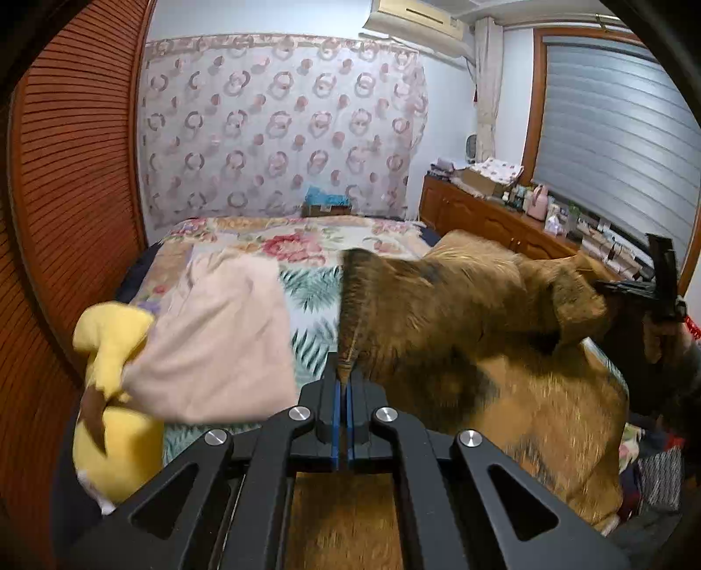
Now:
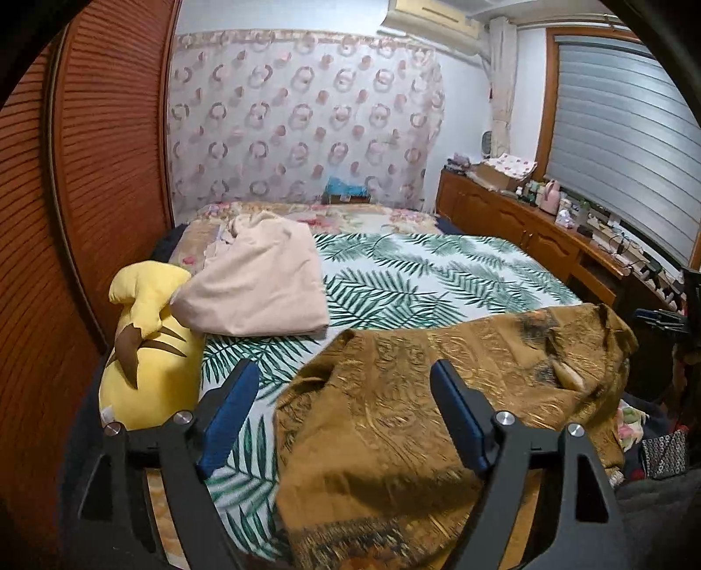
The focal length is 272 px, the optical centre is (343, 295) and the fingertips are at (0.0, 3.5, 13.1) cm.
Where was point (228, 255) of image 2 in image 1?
[179, 322]
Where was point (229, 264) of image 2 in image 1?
[180, 334]
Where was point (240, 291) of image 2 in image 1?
[194, 368]
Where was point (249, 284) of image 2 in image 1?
[204, 358]
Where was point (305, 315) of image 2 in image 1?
[268, 397]
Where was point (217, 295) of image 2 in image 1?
[168, 374]
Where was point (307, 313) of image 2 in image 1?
[271, 395]
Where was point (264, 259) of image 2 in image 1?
[221, 322]
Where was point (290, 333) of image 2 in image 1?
[254, 419]
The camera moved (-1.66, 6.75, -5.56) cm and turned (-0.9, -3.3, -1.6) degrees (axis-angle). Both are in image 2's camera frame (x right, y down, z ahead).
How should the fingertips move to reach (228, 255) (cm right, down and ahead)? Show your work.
Same point in image 1: (179, 322)
Lens distortion: too large to triangulate
Depth by eye ≈ 31.4 cm
Right of the camera ≈ -14.2 cm
Down from the camera ≈ -4.9 cm
Offset = (right, down, depth) − fingertips = (-14.2, -4.9, 31.4) − (0.0, 3.5, 13.1) = (-14.2, -8.4, 18.3) cm
If I closed now, would that point be between the fingertips? no
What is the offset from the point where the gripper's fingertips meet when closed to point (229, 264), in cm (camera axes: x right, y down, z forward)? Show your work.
Same point in image 1: (180, 334)
Lens distortion: too large to triangulate
Depth by eye ≈ 30.7 cm
Right of the camera ≈ -13.8 cm
Down from the camera ≈ -3.7 cm
Offset = (right, down, depth) − fingertips = (-13.8, -3.7, 30.7) − (0.0, 3.5, 13.1) = (-13.8, -7.2, 17.6) cm
If I closed now, would that point be between the fingertips? no
